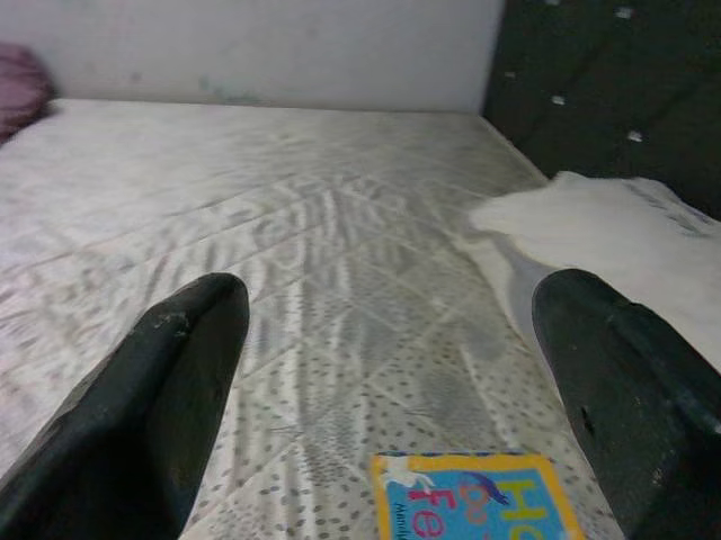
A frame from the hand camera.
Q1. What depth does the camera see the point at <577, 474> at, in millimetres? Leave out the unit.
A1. 471

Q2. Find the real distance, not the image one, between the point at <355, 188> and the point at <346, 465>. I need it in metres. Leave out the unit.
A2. 0.624

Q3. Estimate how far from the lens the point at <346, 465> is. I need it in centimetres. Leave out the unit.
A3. 45.3

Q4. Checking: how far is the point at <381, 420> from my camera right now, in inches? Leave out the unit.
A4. 19.7

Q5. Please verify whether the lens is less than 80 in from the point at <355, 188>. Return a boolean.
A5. True

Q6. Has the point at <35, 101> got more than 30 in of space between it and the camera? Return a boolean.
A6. True

